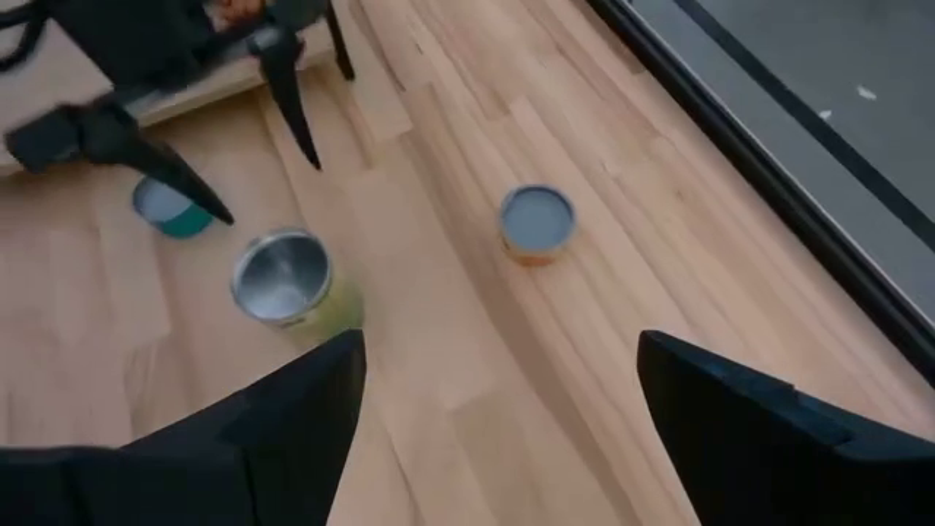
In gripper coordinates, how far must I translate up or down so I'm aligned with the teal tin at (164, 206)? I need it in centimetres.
4.3 centimetres down

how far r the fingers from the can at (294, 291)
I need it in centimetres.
24.4 centimetres

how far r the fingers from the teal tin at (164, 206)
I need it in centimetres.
43.2 centimetres

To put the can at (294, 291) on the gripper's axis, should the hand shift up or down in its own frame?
down

